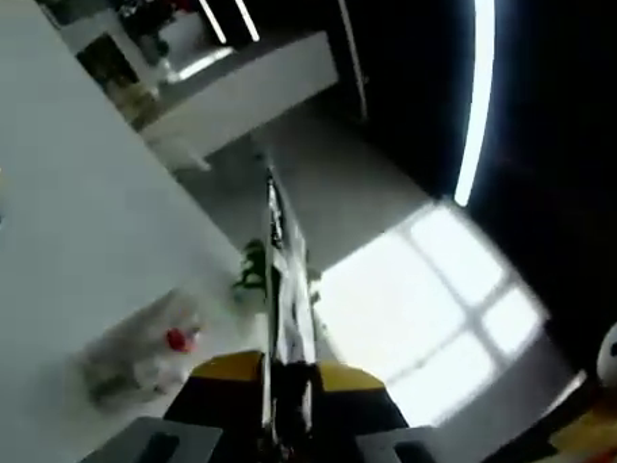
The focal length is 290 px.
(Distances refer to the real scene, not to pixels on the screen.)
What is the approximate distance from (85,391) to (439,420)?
2550 mm

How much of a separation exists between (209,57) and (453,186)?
4.285 m

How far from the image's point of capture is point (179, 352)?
0.284m

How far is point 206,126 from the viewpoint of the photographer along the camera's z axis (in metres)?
2.766

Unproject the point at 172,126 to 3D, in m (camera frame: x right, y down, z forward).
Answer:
(-1.360, -1.073, 2.552)

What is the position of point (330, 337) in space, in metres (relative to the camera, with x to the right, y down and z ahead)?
(0.210, 0.943, 2.447)

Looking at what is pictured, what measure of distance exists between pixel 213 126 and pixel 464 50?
2560 mm

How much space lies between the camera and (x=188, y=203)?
4.106 ft

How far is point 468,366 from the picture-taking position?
2019 millimetres

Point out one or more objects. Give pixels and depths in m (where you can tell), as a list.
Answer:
- red cap (179, 340): 0.284 m
- thin flat card (276, 263)
- small green plant (250, 267): 1.106 m

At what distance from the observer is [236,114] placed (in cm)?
284.4

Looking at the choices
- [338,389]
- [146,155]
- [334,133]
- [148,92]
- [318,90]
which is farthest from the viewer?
[334,133]

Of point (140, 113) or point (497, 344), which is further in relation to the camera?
point (140, 113)

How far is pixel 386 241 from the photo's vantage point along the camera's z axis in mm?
2777

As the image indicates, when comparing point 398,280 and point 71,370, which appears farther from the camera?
point 398,280

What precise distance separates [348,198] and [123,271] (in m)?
2.802

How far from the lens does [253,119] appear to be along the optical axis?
300.0cm

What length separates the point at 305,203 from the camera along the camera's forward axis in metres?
3.191
